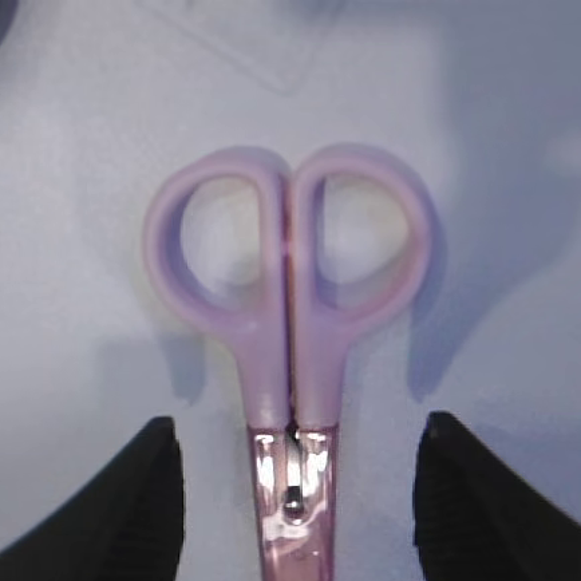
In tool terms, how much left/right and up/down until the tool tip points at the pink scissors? Translate 0.00 meters left and 0.01 meters up.
